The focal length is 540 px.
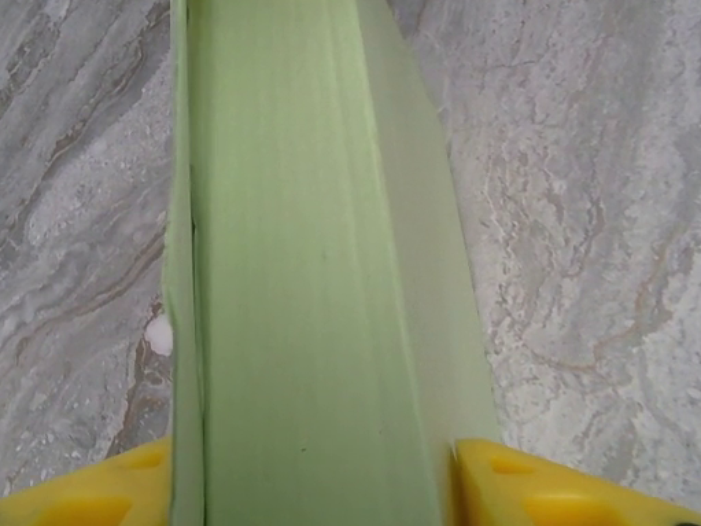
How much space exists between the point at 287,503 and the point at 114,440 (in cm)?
17.7

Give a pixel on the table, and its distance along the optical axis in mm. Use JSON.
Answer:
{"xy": [618, 212], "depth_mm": 172}

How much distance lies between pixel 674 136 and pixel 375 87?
124 mm

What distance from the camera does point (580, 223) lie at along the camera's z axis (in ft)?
0.576

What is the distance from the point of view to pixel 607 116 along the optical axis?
0.185 meters

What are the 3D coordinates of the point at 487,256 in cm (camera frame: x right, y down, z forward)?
(4.6, -0.2, 18.4)

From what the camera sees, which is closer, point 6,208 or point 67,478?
point 67,478

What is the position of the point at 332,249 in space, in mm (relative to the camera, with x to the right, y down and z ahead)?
(-3, -2, 82)

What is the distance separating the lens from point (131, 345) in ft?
0.760

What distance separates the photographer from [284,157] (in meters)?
0.089

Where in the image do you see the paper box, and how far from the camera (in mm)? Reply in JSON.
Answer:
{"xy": [316, 280], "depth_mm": 80}

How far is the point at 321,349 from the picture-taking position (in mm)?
77

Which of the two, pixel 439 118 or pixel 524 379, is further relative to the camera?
pixel 439 118

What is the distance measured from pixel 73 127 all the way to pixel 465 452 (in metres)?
0.307

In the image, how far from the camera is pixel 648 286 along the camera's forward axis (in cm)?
16.2

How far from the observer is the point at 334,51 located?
0.314 feet

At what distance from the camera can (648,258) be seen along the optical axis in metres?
0.164

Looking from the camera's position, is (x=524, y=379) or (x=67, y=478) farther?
(x=524, y=379)

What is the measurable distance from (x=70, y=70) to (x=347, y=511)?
0.351m
